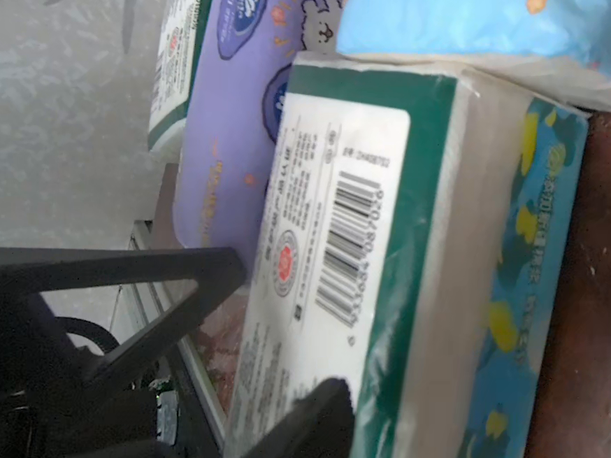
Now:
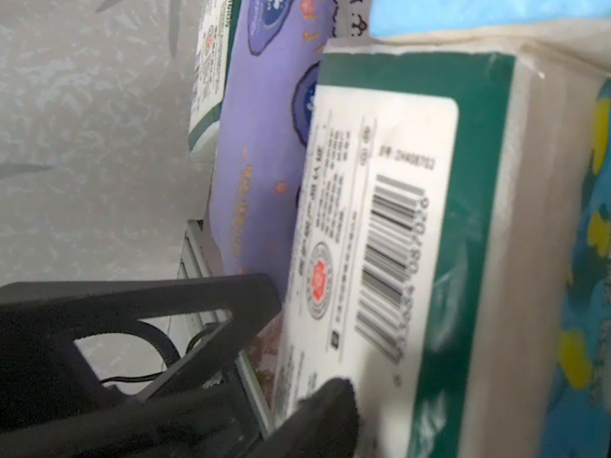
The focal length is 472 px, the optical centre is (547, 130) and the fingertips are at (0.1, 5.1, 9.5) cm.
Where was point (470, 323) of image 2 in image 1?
[414, 292]
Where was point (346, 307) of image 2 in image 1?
[309, 284]
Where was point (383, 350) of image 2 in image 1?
[340, 317]
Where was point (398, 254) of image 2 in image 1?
[356, 236]
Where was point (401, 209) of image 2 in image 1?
[360, 200]
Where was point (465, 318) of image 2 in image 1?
[411, 289]
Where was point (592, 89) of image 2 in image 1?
[521, 106]
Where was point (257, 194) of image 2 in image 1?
[227, 187]
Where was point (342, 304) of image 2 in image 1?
[305, 282]
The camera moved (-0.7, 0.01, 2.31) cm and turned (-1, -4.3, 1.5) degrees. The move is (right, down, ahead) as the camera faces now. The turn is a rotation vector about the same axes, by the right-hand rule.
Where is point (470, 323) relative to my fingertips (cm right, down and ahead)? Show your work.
In image 1: (414, 292)
Lens distortion: small
With the camera's turn undone = (414, 292) rotated by (1, 4.3, -1.5) degrees = (456, 283)
Parallax in y = 283 − 323 = -40 px
Pixels from centre = 283 − 130 = 153 px
Depth = (focal length × move down − pixels from centre × move ahead) / parallax = (472 × 0.01 − 153 × 2.31) / (-40) = (4.72 − 353.43) / (-40) = -348.71 / (-40) = 8.7 cm
Right of the camera ≈ -1.4 cm
Down from the camera ≈ 3.3 cm
From the fingertips = (right, down, depth) − fingertips = (-1.4, 3.3, 8.7) − (0.1, 5.1, 9.5) = (-1.5, -1.8, -0.8) cm
If I closed now, would that point be between the fingertips? no
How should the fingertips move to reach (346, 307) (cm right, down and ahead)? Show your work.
In image 1: (309, 284)
Lens distortion: small
With the camera's turn undone = (309, 284) rotated by (1, 4.3, -1.5) degrees = (357, 275)
Parallax in y = 275 − 307 = -32 px
Pixels from centre = 275 − 130 = 145 px
Depth = (focal length × move down − pixels from centre × move ahead) / parallax = (472 × 0.01 − 145 × 2.31) / (-32) = (4.72 − 334.95) / (-32) = -330.23 / (-32) = 10.3 cm
Right of the camera ≈ -4.4 cm
Down from the camera ≈ 3.6 cm
From the fingertips = (right, down, depth) − fingertips = (-4.4, 3.6, 10.3) − (0.1, 5.1, 9.5) = (-4.5, -1.5, 0.8) cm
If I closed now, would that point be between the fingertips? maybe
